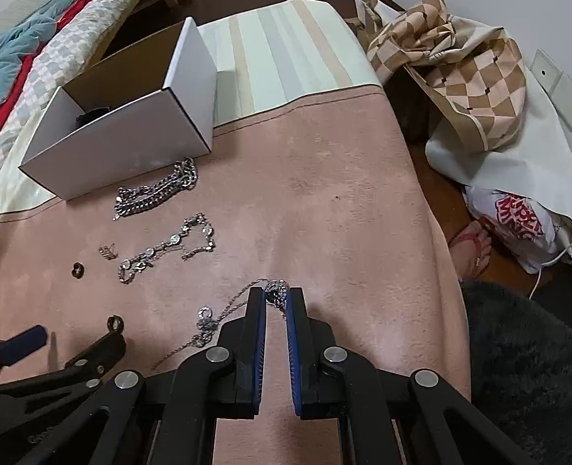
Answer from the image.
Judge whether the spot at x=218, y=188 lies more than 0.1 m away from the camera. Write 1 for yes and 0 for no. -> 1
